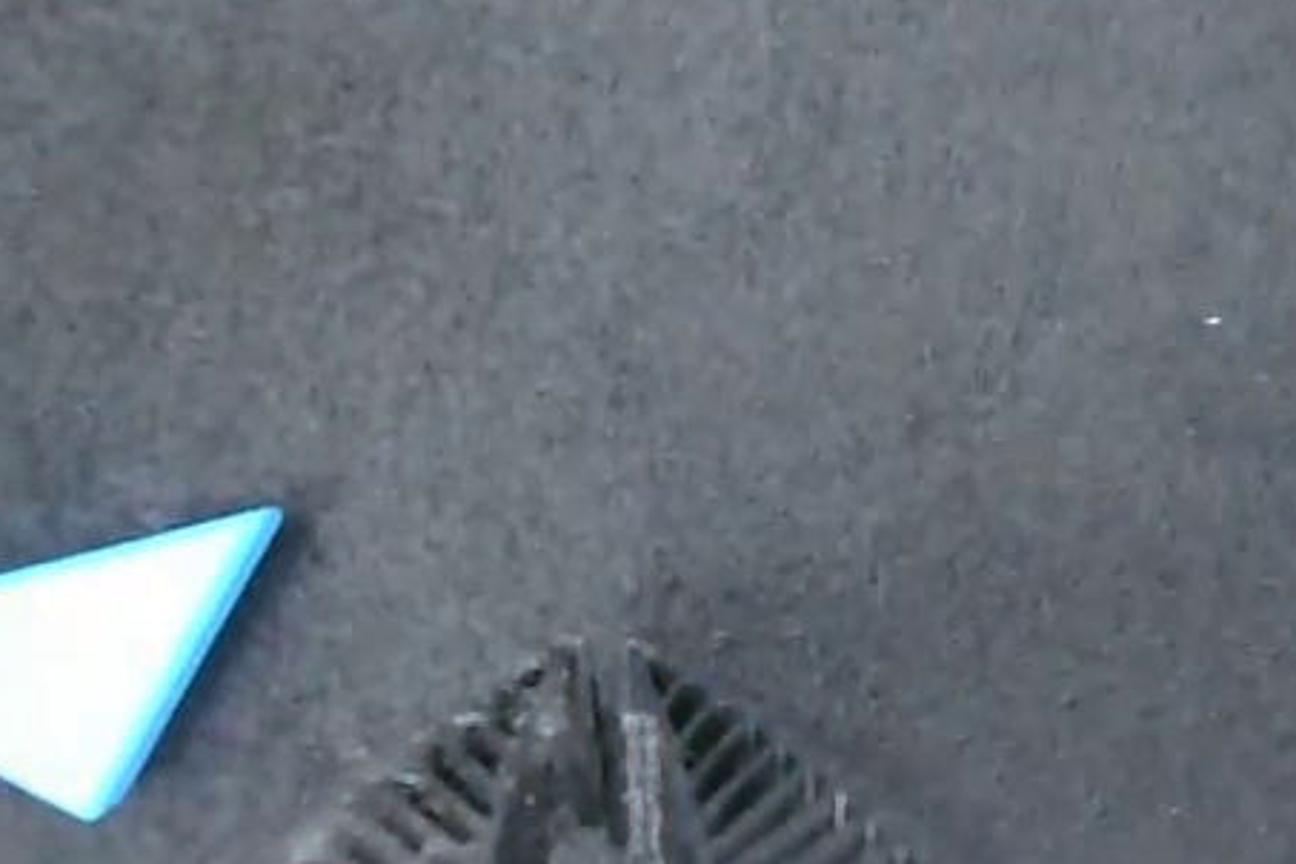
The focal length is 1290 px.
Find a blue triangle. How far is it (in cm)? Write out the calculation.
Pixel: (64, 656)
Opposite edges: (35, 563), (99, 816)
Size in pixels = √((99 - 35)² + (816 - 563)²) = 261 px
Actual size ≈ 2.5 cm
Depth = focal length × actual size / size in pixels = 1290 × 2.5 / 261 = 12.4 cm
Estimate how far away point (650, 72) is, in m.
0.13
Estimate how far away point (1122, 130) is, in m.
0.13
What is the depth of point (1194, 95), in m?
0.13
